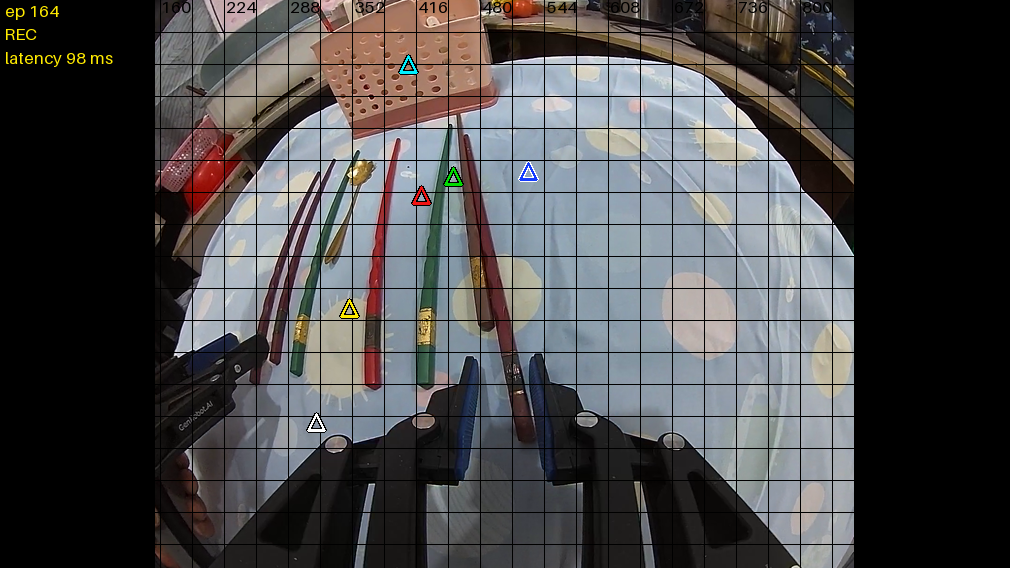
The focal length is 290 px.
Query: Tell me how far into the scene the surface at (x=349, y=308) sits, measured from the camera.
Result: ~15.7 cm.
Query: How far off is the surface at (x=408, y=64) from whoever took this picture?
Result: ~22.0 cm.
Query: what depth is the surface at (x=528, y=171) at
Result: ~19.5 cm.
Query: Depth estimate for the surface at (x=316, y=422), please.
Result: ~12.2 cm.
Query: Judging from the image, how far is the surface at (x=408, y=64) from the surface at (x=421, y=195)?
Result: ~16.3 cm.
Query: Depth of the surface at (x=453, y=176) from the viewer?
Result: ~20.6 cm.
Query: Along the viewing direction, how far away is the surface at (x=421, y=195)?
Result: ~20.0 cm.
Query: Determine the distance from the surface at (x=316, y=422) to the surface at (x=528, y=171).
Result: ~21.0 cm.
